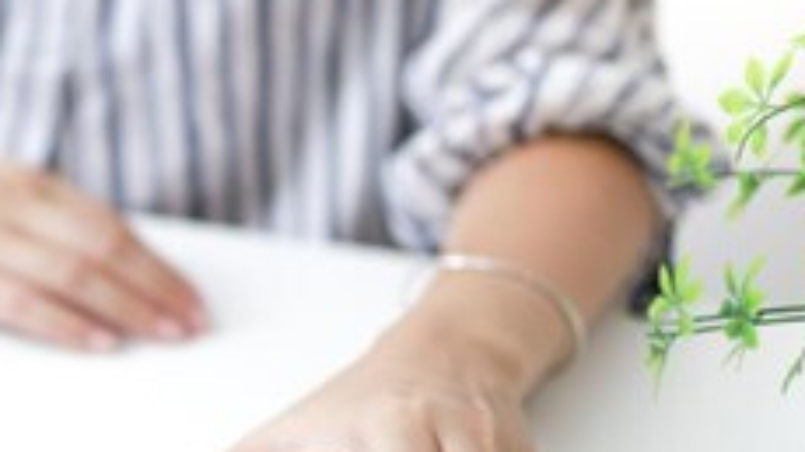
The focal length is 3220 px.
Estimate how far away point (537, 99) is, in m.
1.23
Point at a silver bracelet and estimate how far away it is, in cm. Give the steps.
Location: (530, 285)
Edges: (442, 254), (586, 334)
Size in the image = sqrt((586 - 442)^2 + (334 - 254)^2) = 165 px
Actual size ≈ 5.7 cm
Distance from the camera = focal length * actual size / size in the image = 3220 * 5.7 / 165 = 111.2 cm
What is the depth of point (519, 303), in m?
1.11
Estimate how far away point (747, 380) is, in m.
1.11
